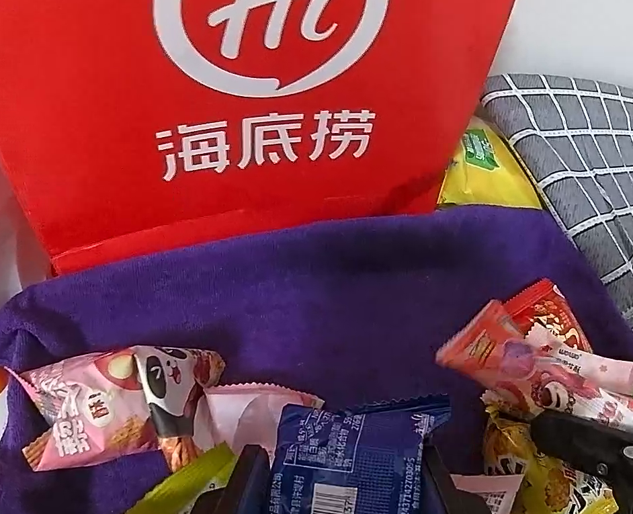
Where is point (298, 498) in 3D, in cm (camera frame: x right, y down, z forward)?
(-0.5, 6.2, 9.4)

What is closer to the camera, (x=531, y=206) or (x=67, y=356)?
(x=67, y=356)

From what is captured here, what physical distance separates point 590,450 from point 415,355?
0.109 meters

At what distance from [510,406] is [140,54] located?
0.195 m

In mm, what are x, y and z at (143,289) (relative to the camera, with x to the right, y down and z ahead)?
(-86, 13, 194)

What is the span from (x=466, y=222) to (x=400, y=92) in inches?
4.00

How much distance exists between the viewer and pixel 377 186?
21.8 cm

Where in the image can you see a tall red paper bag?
(239, 54)

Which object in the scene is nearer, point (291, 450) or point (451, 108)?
point (291, 450)

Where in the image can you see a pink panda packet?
[125,403]

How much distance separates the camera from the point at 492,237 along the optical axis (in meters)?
0.248

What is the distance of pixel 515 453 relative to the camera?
0.450ft

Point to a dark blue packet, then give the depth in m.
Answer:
(353, 497), 0.092 m

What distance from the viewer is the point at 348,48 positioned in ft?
0.499

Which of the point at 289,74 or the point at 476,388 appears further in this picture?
the point at 476,388

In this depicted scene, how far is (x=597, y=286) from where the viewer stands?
22.3cm

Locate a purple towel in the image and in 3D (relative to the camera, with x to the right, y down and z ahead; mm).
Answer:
(320,302), at (2, 25, 222)

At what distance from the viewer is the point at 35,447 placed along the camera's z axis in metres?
0.105

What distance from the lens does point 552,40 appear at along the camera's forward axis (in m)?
0.297

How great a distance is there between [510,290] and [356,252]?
0.332 feet

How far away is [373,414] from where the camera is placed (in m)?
0.109
